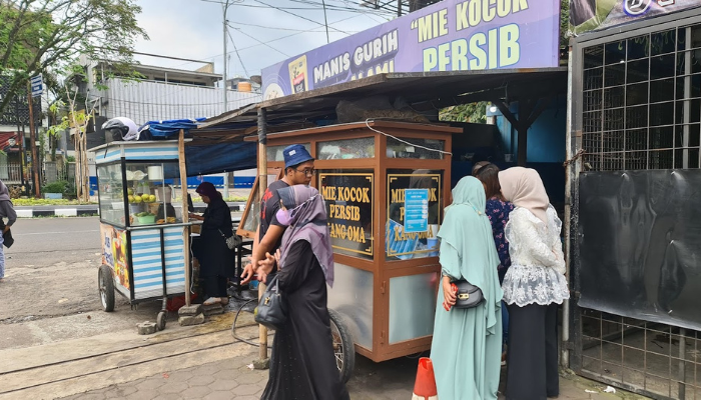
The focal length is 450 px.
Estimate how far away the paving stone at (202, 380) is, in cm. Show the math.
Opposite edges: (189, 381), (213, 379)
Physical size ≈ 20.4 cm
Size in the image = sqrt((213 - 189)^2 + (381 - 379)^2) = 24 px
Distance = focal length * physical size / size in the image = 450 * 20.4 / 24 = 382.5 cm
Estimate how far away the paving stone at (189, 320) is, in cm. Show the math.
Opposite edges: (178, 321), (204, 318)
Physical size ≈ 31.3 cm
Size in the image = sqrt((204 - 178)^2 + (321 - 318)^2) = 26 px
Distance = focal length * physical size / size in the image = 450 * 31.3 / 26 = 541.7 cm
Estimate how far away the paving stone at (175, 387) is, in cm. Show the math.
Opposite edges: (157, 388), (188, 389)
Physical size ≈ 25.0 cm
Size in the image = sqrt((188 - 157)^2 + (389 - 388)^2) = 31 px
Distance = focal length * physical size / size in the image = 450 * 25.0 / 31 = 362.9 cm
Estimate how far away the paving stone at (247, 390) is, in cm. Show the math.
Opposite edges: (235, 389), (262, 391)
Physical size ≈ 21.7 cm
Size in the image = sqrt((262 - 235)^2 + (391 - 389)^2) = 27 px
Distance = focal length * physical size / size in the image = 450 * 21.7 / 27 = 361.7 cm
